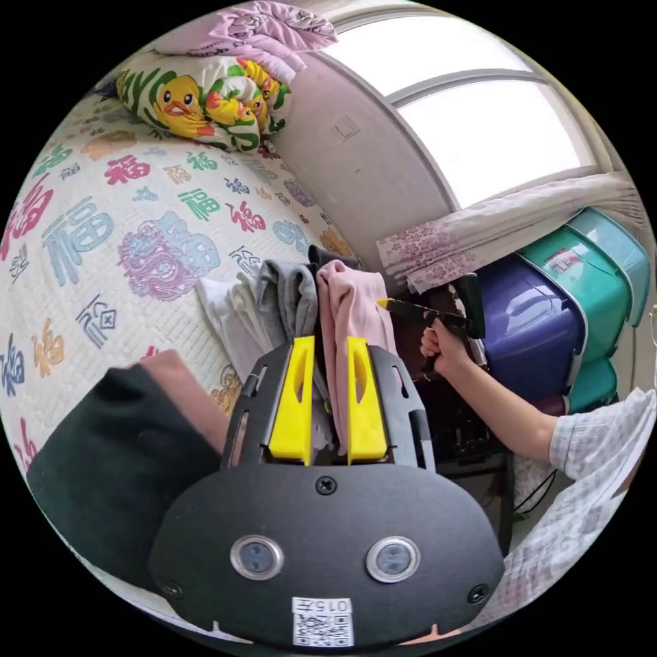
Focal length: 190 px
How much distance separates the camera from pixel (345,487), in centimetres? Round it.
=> 4
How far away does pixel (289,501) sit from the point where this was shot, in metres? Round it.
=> 0.04
